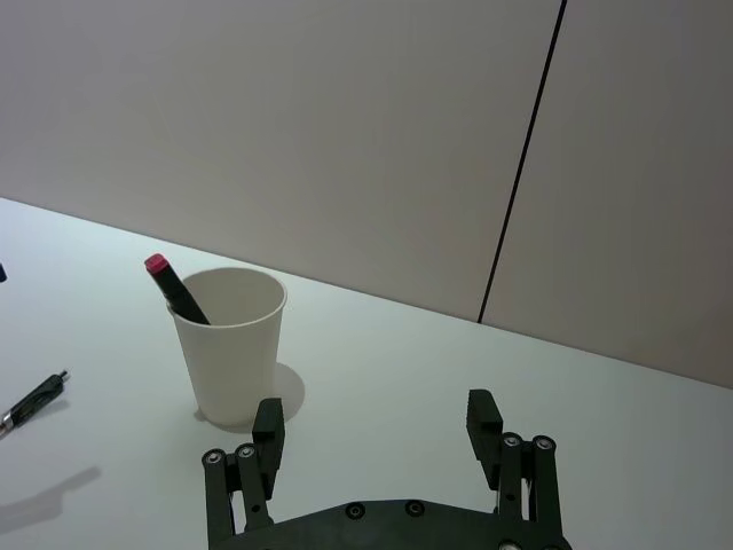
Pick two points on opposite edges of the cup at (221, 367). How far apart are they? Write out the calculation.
True span ≈ 13.3 cm
Endpoints: (216, 424), (230, 268)
Apparent span = √((230 − 216)² + (424 − 268)²) = 157 px
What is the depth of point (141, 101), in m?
0.55
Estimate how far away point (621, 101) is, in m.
0.40
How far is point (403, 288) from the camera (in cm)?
56.5
